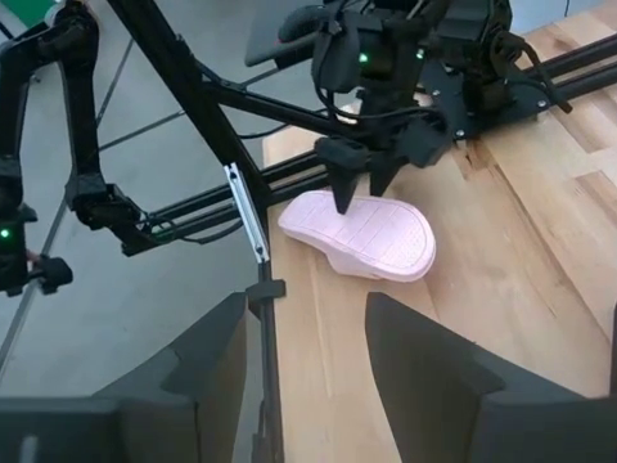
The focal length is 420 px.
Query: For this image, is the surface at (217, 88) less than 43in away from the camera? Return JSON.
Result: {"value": true}
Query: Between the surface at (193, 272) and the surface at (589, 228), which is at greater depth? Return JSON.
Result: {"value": "surface at (193, 272)"}
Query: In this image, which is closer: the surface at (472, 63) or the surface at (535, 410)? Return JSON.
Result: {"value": "surface at (535, 410)"}
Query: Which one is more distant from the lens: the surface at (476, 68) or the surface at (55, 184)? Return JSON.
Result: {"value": "surface at (55, 184)"}
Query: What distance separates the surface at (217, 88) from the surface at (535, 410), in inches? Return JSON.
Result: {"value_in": 22}
